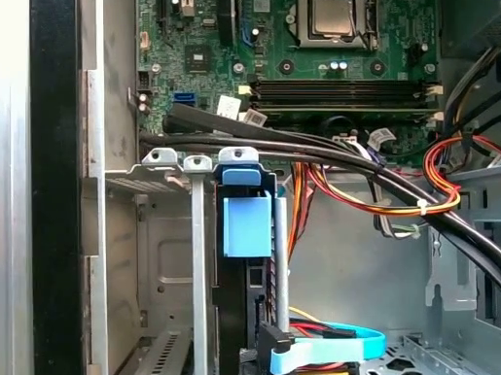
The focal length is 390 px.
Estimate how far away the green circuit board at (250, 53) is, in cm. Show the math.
Real size ≈ 24.5 cm
Edges: (137, 55), (437, 51)
Apparent size = √((437 − 137)² + (55 − 51)²) = 300 px
Depth = focal length × real size / apparent size = 390 × 24.5 / 300 = 31.9 cm
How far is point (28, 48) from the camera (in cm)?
14.9
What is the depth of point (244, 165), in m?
0.168
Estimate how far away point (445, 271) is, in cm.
27.0
